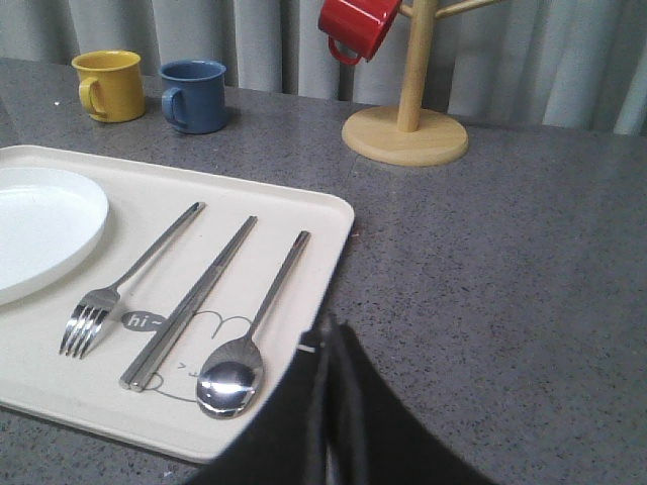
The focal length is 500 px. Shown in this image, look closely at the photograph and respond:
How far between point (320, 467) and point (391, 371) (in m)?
0.257

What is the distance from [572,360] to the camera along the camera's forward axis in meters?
0.323

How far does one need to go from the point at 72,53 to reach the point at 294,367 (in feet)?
2.796

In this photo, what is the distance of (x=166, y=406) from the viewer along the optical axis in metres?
0.286

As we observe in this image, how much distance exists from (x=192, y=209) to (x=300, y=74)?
13.02 inches

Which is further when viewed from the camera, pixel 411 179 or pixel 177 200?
pixel 411 179

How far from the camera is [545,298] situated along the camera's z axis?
1.215 ft

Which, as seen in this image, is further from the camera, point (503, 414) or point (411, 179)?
point (411, 179)

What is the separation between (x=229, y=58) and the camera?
2.389 feet

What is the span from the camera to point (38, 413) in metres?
0.276

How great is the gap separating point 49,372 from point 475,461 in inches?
9.89

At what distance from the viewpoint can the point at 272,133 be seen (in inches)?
23.24

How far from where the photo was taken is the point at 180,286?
368mm

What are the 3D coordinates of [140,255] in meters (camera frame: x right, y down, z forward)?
(-0.143, 0.019, 0.397)

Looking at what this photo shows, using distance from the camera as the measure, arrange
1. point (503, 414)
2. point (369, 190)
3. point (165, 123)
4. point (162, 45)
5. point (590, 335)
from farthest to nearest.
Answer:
point (162, 45), point (165, 123), point (369, 190), point (590, 335), point (503, 414)

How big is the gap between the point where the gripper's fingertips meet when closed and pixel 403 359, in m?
0.216

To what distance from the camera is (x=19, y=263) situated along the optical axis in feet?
1.240

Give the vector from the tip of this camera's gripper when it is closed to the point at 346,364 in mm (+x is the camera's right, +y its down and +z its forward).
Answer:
(2, -7, -22)

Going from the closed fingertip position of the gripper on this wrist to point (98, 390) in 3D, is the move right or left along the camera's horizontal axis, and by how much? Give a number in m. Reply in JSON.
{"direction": "left", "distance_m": 0.132}

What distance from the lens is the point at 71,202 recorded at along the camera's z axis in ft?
1.453

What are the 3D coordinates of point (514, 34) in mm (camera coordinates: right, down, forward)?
(237, -240, 616)

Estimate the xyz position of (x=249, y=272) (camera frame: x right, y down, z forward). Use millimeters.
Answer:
(-55, 32, 383)

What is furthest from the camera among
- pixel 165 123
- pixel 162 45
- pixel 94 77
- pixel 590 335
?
pixel 162 45

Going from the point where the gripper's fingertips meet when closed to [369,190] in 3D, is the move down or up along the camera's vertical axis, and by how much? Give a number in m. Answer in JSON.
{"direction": "up", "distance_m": 0.072}

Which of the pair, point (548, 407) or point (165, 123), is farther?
point (165, 123)

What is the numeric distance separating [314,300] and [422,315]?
0.077 m

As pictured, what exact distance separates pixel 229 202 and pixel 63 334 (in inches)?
7.25
